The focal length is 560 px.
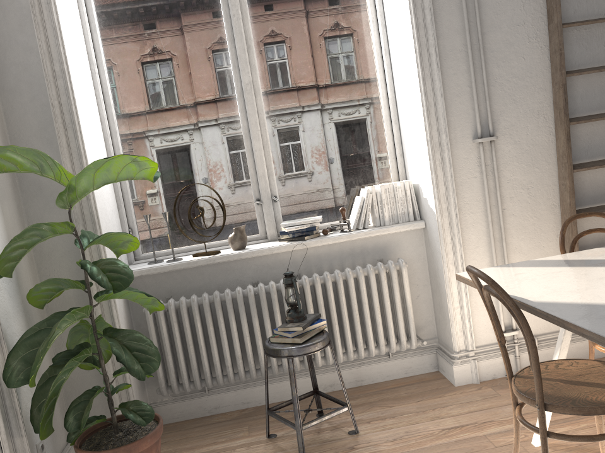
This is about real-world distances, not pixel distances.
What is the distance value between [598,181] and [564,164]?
0.94 feet

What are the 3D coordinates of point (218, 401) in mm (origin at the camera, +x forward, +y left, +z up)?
(3302, 498, -1042)

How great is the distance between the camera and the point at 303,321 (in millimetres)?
2801

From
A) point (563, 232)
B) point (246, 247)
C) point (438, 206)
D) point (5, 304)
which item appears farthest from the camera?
point (246, 247)

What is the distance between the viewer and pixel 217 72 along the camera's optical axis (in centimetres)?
340

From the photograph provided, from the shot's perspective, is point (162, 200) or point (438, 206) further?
point (162, 200)

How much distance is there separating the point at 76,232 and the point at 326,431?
158 cm

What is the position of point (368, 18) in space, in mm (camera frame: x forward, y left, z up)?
(3475, -408, 1283)

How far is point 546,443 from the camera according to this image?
188cm

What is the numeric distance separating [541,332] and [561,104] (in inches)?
50.5

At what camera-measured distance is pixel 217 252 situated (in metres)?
3.26

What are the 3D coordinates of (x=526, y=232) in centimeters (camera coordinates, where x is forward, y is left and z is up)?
(316, -126, -3)

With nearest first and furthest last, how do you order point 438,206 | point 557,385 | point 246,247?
1. point 557,385
2. point 438,206
3. point 246,247

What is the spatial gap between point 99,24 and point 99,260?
164 cm

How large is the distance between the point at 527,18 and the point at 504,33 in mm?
150

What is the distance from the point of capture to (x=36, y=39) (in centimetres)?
280

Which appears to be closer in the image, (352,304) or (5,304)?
(5,304)

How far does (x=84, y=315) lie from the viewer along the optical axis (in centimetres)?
242

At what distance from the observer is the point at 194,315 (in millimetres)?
3082

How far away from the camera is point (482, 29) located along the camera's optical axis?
304 cm

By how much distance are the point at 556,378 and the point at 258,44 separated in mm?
2468

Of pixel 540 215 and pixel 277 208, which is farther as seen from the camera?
pixel 277 208

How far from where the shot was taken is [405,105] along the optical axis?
3.33m
